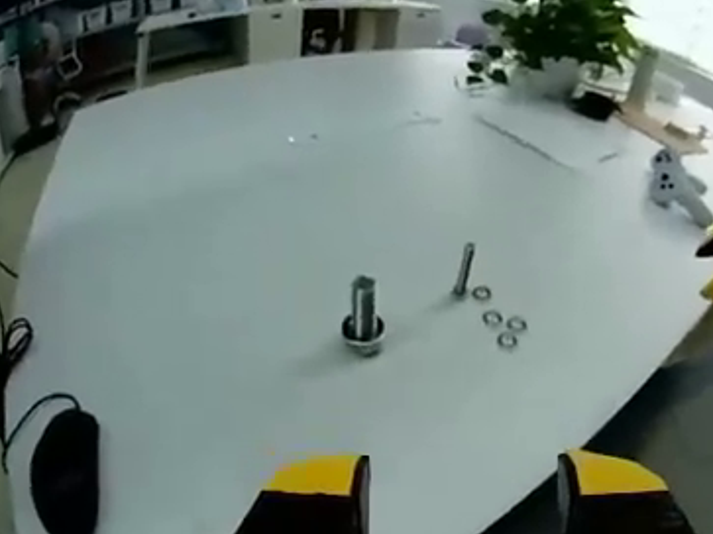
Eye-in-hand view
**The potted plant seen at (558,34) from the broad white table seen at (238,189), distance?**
82.3 cm

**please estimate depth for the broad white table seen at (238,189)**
53.8 cm

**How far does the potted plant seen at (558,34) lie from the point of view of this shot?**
80.5 cm

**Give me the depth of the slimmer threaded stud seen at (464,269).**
36.7 cm

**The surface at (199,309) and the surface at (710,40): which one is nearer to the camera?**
The surface at (199,309)

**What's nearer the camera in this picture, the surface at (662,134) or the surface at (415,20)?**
The surface at (662,134)

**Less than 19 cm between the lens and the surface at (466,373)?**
No

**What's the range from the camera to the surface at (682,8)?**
162.4 cm

